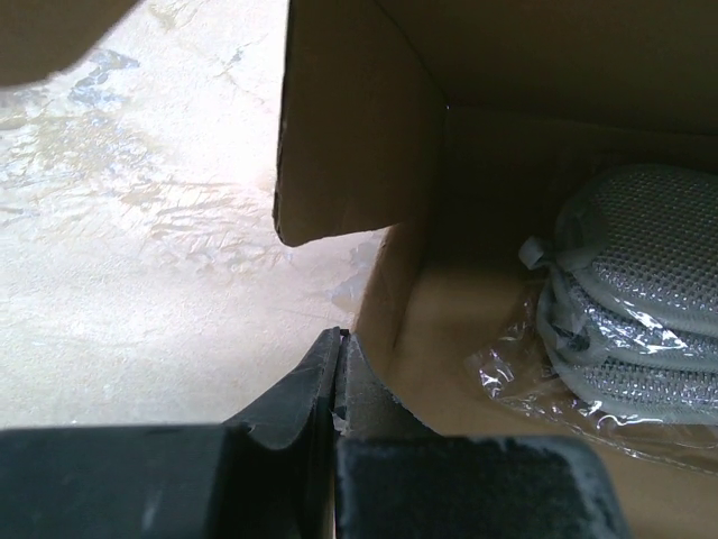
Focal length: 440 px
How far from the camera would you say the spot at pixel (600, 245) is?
0.18 m

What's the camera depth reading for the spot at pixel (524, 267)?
0.23 m

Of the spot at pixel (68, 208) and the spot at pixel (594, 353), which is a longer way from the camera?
the spot at pixel (68, 208)

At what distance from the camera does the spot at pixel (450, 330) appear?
0.22 m

